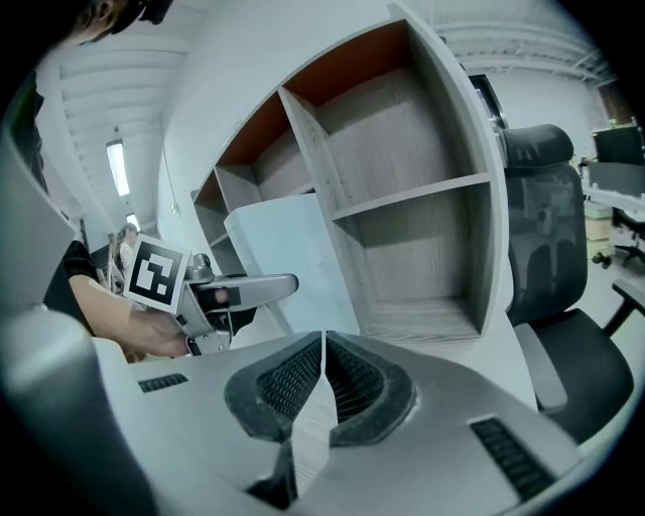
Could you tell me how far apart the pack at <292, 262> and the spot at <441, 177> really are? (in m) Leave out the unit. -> 0.329
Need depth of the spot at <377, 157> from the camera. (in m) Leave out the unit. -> 0.288
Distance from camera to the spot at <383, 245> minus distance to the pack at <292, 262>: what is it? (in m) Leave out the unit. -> 0.150
